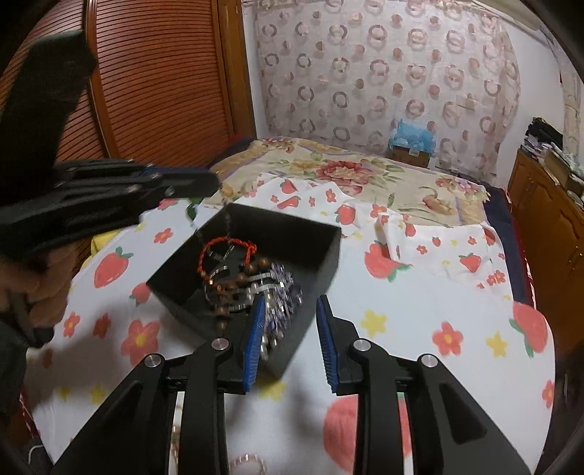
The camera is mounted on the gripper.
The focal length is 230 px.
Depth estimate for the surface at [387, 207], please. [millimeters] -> 803 mm.
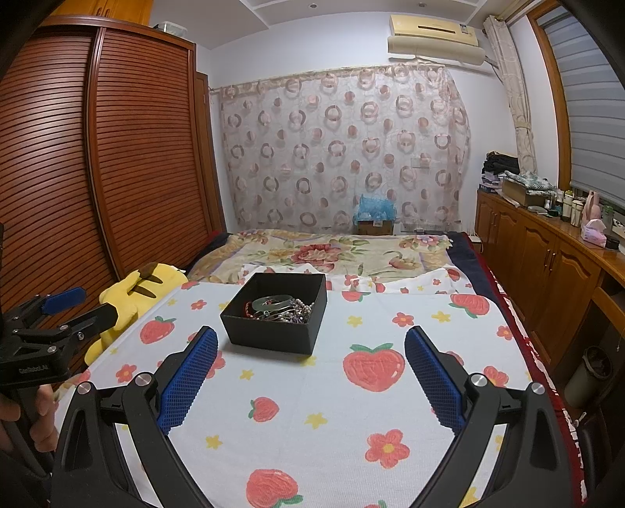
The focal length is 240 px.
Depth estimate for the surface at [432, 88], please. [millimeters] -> 1461 mm.
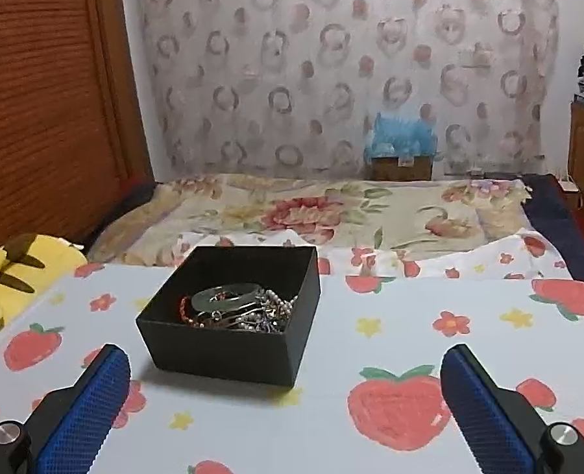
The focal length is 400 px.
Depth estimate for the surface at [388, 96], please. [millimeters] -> 2000 mm.
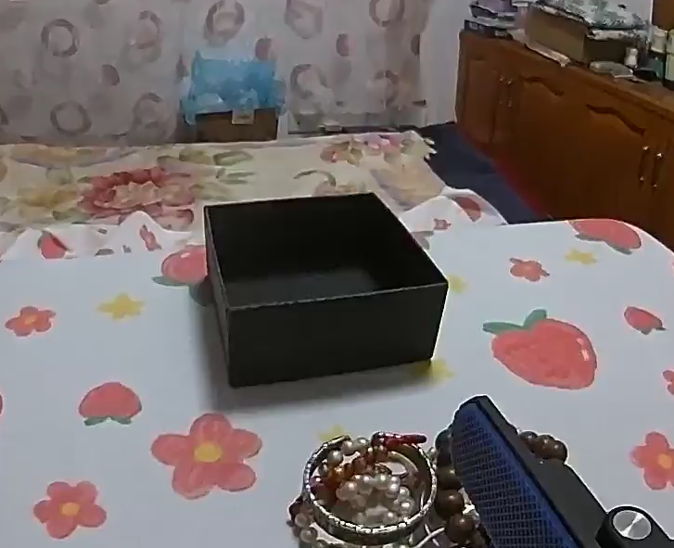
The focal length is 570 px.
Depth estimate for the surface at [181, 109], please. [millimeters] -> 2012 mm.
